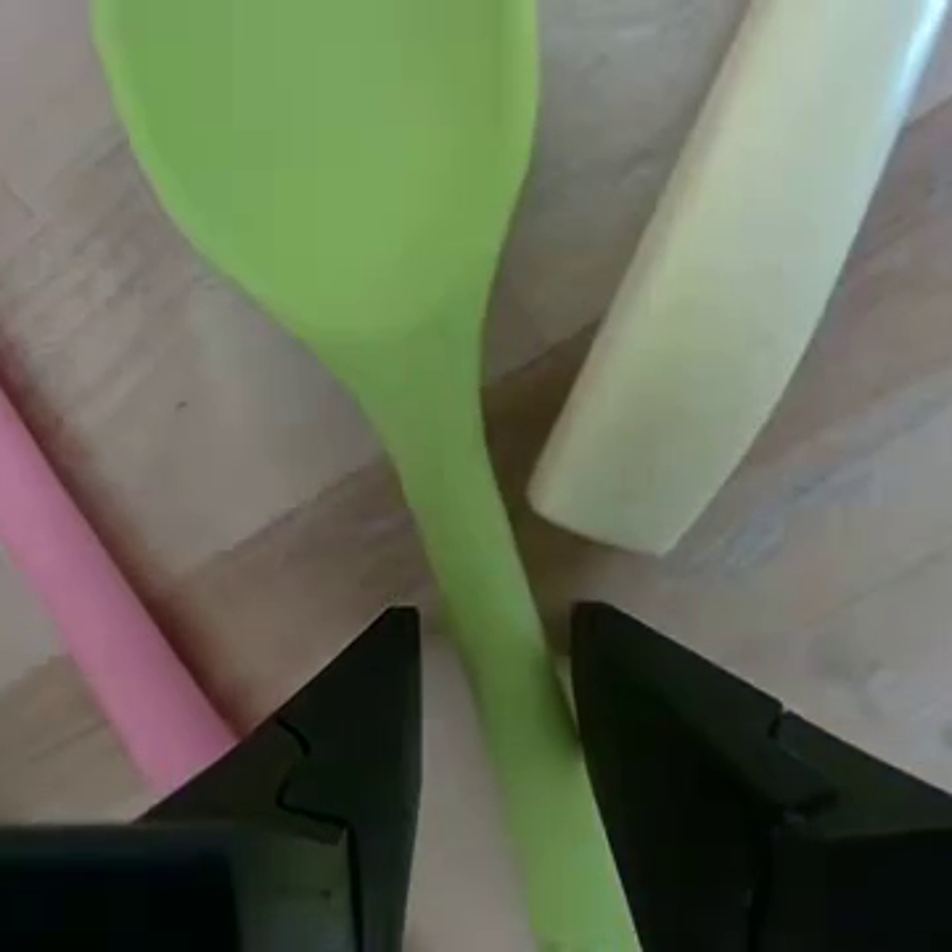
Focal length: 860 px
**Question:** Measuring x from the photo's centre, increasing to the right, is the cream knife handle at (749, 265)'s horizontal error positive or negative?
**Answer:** positive

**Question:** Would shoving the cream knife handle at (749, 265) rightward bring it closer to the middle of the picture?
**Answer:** no

